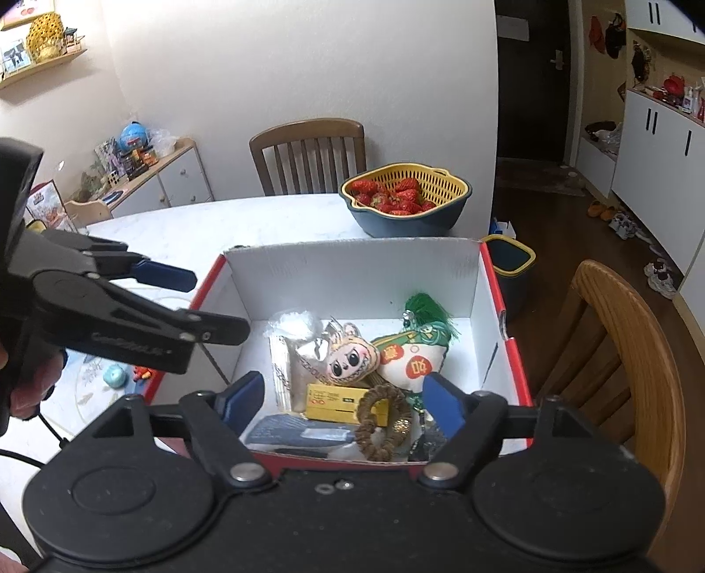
more distant of the point at 565,104 / the point at 128,120: the point at 565,104
the point at 212,71 to the point at 565,104 dist: 2717 millimetres
the point at 445,54 depth value: 893 millimetres
the point at 212,71 camera distance: 1017 millimetres
